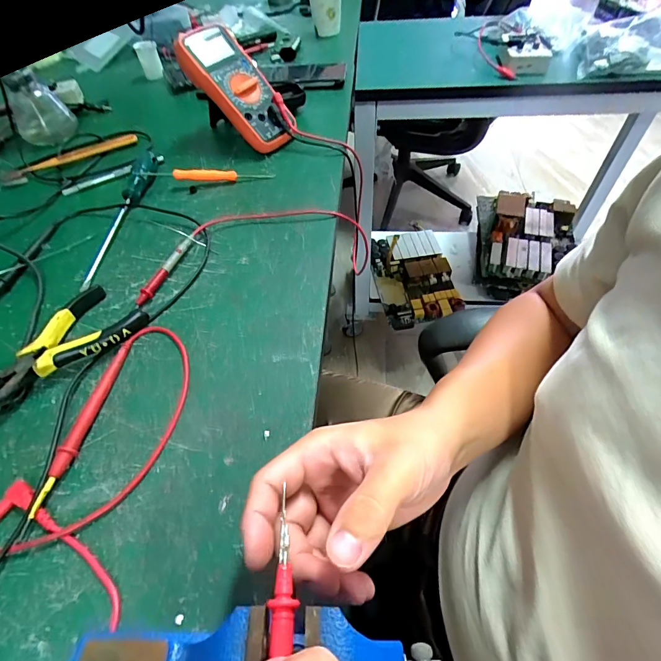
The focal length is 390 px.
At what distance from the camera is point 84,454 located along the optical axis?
0.306 meters

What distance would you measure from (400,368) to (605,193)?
76.0 centimetres

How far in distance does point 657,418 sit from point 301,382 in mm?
229

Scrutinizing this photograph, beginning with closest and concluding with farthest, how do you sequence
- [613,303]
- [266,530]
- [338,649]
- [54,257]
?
[338,649] → [266,530] → [613,303] → [54,257]

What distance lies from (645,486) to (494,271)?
0.906 m

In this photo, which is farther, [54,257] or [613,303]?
[54,257]

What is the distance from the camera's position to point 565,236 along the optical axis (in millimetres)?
1072

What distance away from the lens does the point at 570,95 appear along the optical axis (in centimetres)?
67.8

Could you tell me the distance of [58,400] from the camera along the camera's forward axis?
0.336 meters

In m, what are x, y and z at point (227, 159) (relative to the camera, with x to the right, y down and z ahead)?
(-0.143, -0.238, 0.548)

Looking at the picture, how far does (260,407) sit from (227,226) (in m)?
0.240

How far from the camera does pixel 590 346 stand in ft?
0.774

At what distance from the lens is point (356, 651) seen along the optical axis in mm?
153

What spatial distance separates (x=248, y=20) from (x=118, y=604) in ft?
3.450

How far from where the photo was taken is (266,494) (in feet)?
0.706

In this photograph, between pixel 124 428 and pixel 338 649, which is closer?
pixel 338 649

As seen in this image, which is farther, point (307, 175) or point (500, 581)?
point (307, 175)

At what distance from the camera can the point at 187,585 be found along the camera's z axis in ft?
0.815

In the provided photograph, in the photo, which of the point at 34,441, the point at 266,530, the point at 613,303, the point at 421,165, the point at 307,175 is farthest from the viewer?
the point at 421,165

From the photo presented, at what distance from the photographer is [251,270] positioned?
1.369ft

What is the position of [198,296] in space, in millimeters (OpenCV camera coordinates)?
(-132, -34, 397)

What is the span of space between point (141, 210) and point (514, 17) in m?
0.808

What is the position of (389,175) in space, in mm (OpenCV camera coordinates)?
(197, -520, 1327)
